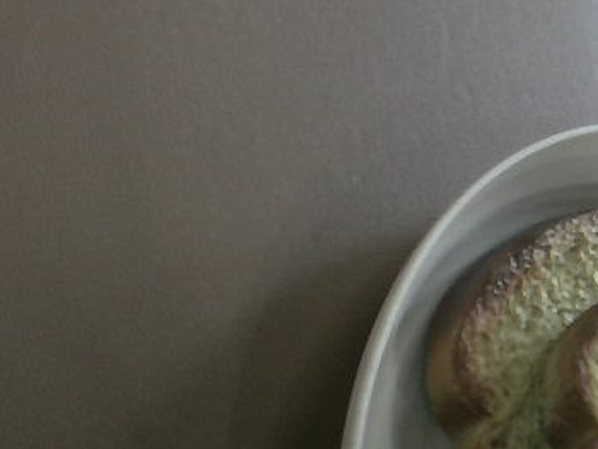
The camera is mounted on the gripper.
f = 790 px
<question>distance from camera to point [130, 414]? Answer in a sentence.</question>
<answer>The range from the camera to point [130, 414] is 16.5 cm.</answer>
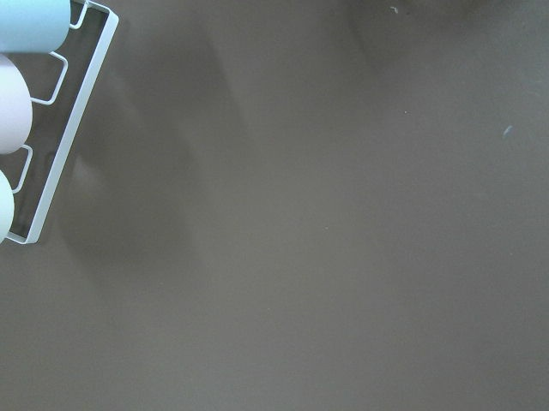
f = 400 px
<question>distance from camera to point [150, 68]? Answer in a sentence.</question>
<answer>The range from the camera to point [150, 68] is 35.9 cm.</answer>
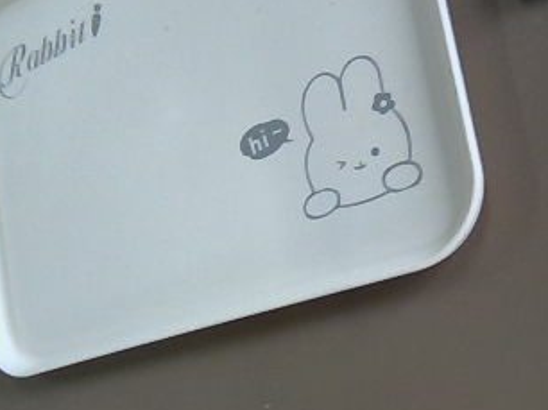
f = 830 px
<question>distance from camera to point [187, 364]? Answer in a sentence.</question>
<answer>The range from the camera to point [187, 364] is 41.2 cm.</answer>
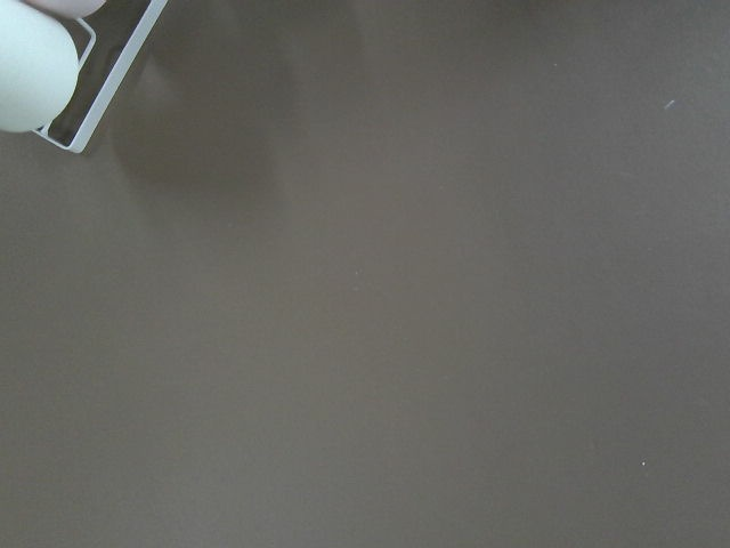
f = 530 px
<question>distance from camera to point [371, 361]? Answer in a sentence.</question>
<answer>The range from the camera to point [371, 361] is 38.3 cm.</answer>
